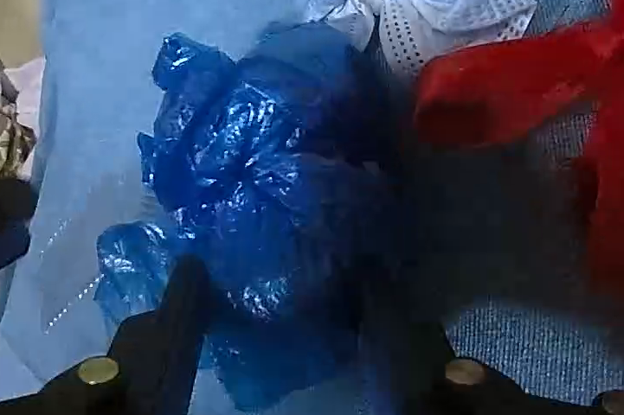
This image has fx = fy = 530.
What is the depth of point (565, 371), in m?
0.092
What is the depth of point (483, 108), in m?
0.110
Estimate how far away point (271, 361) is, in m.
0.116
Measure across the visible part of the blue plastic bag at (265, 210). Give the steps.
True size ~ 6.6 cm
Edge pixels: (142, 171), (387, 250)
Size in pixels = sqrt((387 - 142)**2 + (250 - 171)**2) = 257 px
